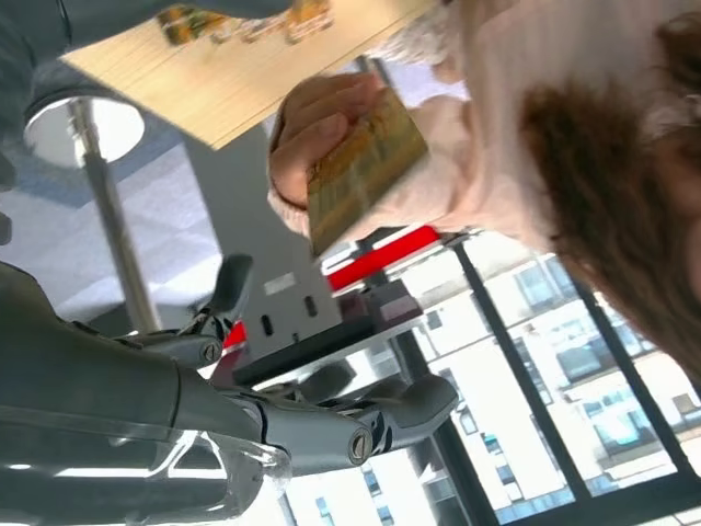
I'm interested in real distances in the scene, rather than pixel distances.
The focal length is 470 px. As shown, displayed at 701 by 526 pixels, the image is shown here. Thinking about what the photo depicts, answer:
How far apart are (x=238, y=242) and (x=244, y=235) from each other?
0.02 metres

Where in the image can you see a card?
(360,164)

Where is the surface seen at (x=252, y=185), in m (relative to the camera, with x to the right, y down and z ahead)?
(-0.232, -0.182, 1.106)

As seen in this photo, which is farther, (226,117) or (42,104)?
(42,104)

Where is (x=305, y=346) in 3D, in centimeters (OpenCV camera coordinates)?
(-9.4, 17.2, 96.3)

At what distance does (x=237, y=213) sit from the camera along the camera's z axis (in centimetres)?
109.3

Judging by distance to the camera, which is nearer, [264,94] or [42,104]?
[264,94]

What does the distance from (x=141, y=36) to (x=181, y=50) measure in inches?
1.67

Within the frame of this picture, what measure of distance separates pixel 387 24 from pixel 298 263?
57.2 cm

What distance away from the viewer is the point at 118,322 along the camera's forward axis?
296.3cm

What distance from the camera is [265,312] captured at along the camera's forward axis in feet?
3.34

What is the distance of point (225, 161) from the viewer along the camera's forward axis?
1.14m

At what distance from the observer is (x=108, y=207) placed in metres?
1.47

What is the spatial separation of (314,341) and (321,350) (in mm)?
23

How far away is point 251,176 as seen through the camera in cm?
111.4

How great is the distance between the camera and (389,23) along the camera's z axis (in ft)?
1.88

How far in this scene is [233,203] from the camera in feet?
3.61
